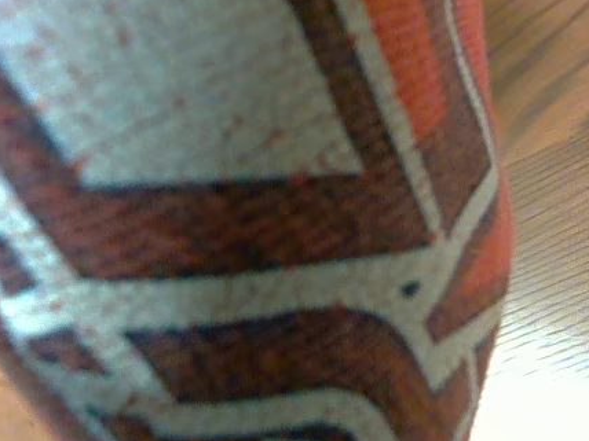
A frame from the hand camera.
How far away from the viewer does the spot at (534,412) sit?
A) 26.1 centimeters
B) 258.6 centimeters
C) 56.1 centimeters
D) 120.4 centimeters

A

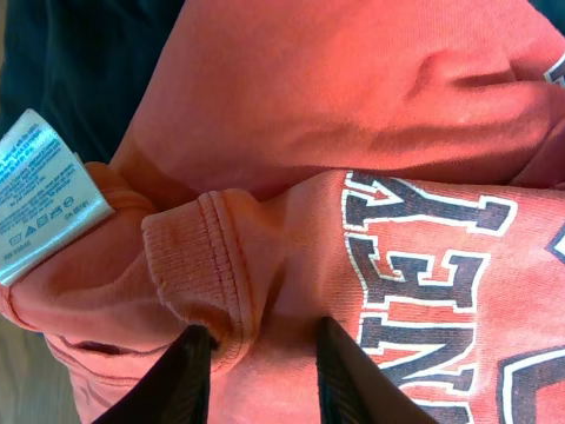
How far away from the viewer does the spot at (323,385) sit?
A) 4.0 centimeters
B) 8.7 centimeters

B

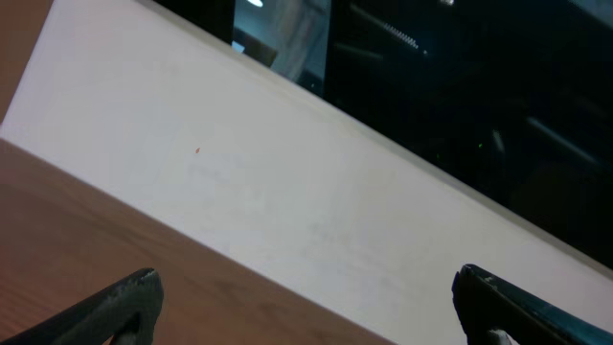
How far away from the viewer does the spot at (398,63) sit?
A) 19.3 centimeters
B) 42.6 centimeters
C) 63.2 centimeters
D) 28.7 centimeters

C

